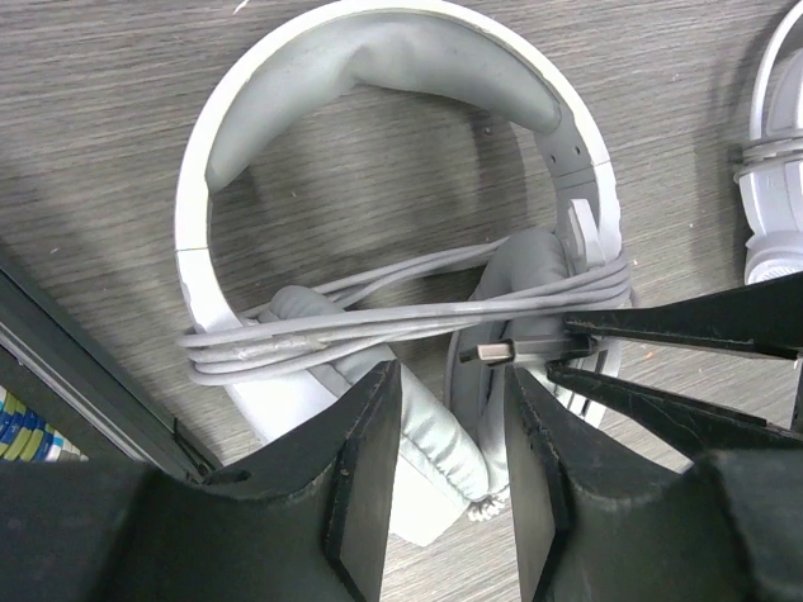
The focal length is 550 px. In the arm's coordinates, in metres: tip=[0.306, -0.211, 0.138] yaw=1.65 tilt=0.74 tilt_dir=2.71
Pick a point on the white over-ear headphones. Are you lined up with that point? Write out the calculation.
White over-ear headphones: at (289, 351)
Going straight down, the gripper lands at: (406, 336)
Gap right in the picture ≈ -0.036 m
Gap up in the picture ≈ -0.002 m
Picture right, in the arm's axes = (cos(yaw), sin(yaw)) = (cos(1.65), sin(1.65)) = (-0.079, 0.997)
Picture up, in the arm's axes = (-sin(yaw), cos(yaw)) = (-0.997, -0.079)
Move = gap right × picture right + gap up × picture up = -0.036 × (-0.079, 0.997) + (-0.002) × (-0.997, -0.079) = (0.005, -0.036) m
Goal = tip + move = (0.306, -0.211) + (0.005, -0.036) = (0.311, -0.247) m
Distance to move = √(0.005² + (-0.036)²) = 0.036 m
Lined up (within 0.02 m)? 0.036 ≥ 0.02, so no
